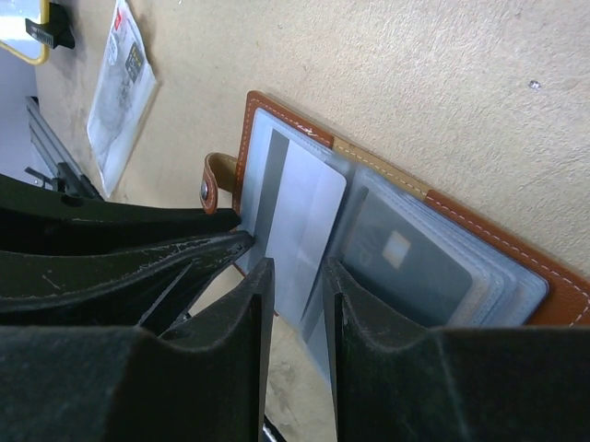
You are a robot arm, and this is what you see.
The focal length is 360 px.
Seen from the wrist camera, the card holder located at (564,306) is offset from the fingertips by 2.9 inches right.
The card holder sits 3.9 inches from the camera.
